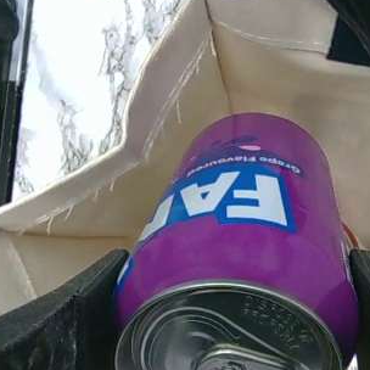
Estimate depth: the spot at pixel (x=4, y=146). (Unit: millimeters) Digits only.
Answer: 467
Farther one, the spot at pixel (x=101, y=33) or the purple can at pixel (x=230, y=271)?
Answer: spot at pixel (x=101, y=33)
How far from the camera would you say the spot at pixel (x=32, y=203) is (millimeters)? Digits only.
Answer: 195
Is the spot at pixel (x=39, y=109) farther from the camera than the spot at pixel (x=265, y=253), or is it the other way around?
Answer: spot at pixel (x=39, y=109)
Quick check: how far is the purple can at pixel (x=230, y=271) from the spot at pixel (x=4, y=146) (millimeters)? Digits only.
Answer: 407
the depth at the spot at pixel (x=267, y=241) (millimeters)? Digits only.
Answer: 108
